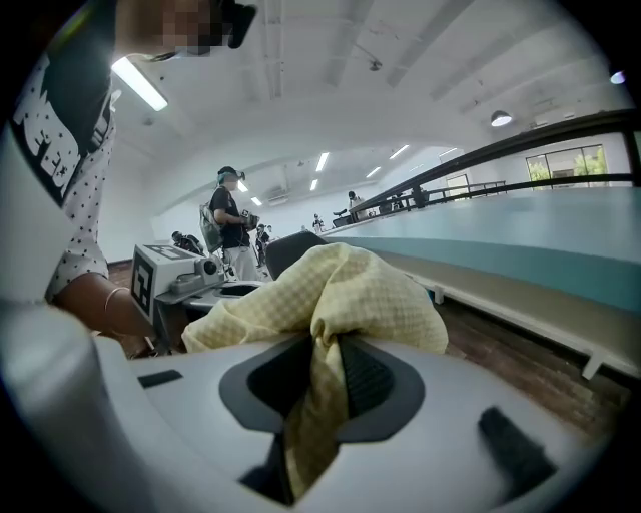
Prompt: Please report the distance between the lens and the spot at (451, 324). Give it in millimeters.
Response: 784

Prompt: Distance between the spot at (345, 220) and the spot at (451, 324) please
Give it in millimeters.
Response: 3223

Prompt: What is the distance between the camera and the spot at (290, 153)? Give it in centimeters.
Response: 231

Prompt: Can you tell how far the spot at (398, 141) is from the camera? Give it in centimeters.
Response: 262

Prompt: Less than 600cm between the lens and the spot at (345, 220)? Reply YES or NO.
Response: YES

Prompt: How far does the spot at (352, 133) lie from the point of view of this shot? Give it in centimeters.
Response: 242

